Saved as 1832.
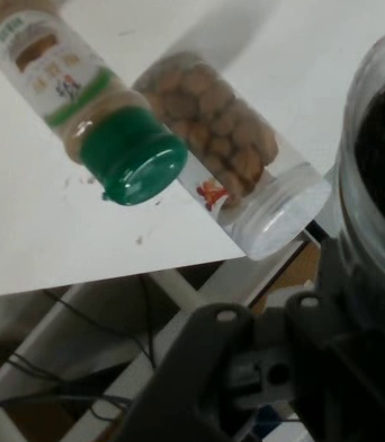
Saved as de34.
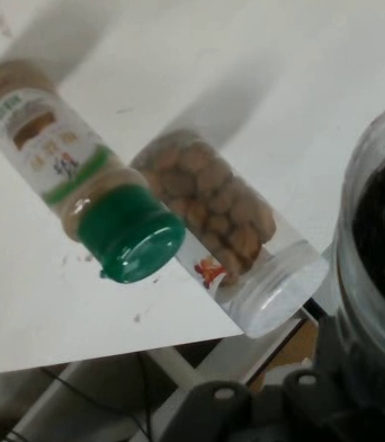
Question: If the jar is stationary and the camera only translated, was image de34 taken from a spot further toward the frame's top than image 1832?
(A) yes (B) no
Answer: A

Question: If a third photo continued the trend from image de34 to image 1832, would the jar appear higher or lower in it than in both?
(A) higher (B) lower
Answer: A

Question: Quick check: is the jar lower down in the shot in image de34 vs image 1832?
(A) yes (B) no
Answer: A

